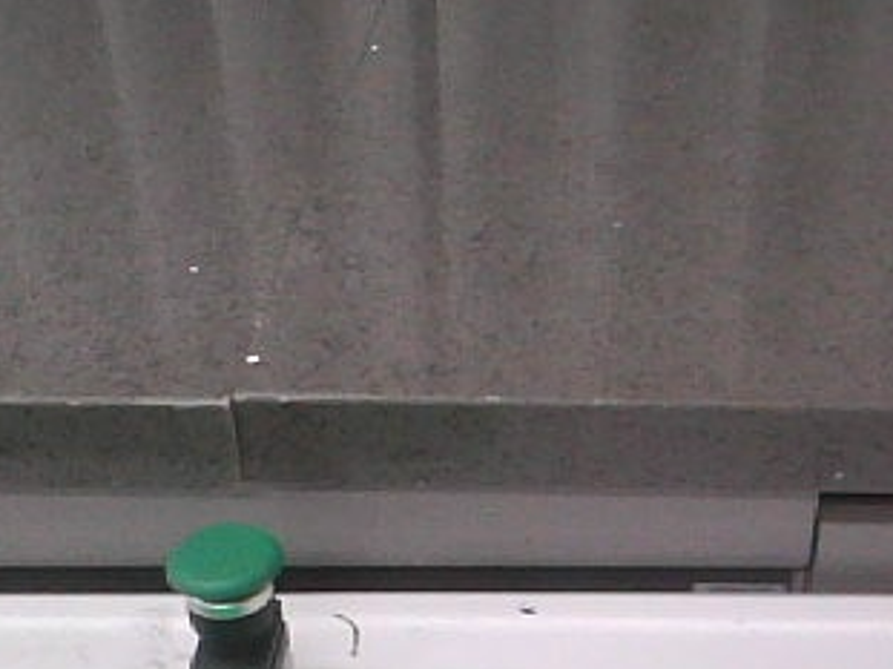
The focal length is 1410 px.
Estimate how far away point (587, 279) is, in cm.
61.4
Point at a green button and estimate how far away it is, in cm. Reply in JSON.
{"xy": [231, 561], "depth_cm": 47.0}
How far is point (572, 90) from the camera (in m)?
0.824
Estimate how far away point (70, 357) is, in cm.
54.4
